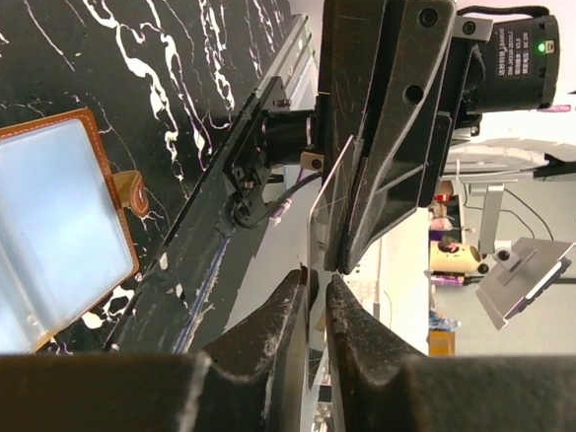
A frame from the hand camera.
Of the two, the point at (334,320) and the point at (402,123), the farther is the point at (402,123).
In camera coordinates, the point at (411,43) has a depth of 18 centimetres.
In terms of distance to the camera, between the point at (445,287) and the point at (128,271) the larger belongs to the point at (445,287).
Measured in 3D, the distance from the point at (334,320) to the point at (402,123) is 11 centimetres.
The estimated depth of the point at (563,319) from the camera is 292 centimetres.
In this image, the depth of the point at (456,331) is roughly 292 centimetres.
